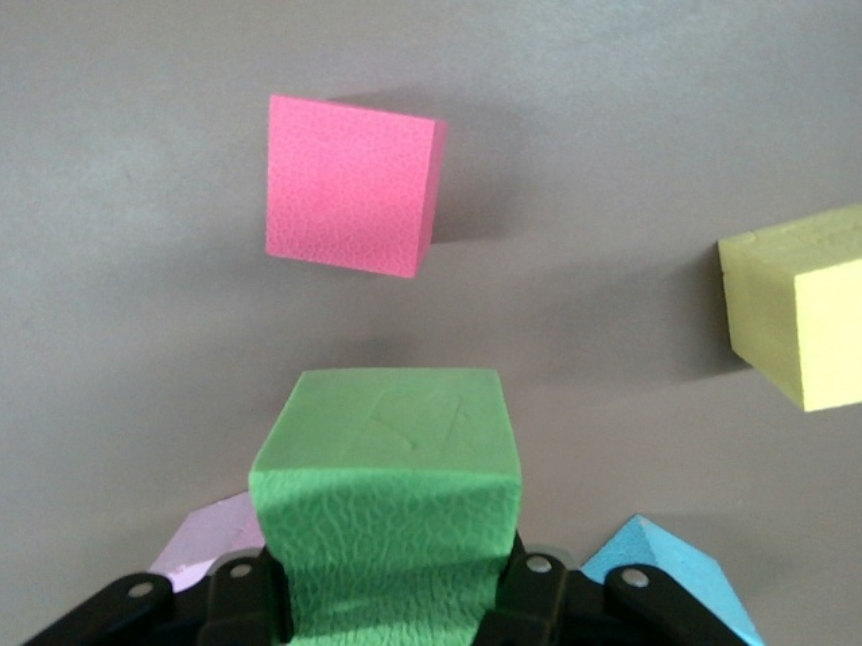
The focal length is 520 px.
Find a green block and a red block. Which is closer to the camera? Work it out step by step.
Green block: pixel (384, 491), depth ≈ 10.9 cm
Red block: pixel (353, 185), depth ≈ 18.7 cm
Depths: 10.9 < 18.7
Closer to the camera: green block
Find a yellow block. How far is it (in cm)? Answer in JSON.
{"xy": [802, 307], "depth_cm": 19.1}
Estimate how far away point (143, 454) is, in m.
0.318
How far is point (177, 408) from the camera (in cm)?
30.4
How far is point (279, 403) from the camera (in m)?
0.296
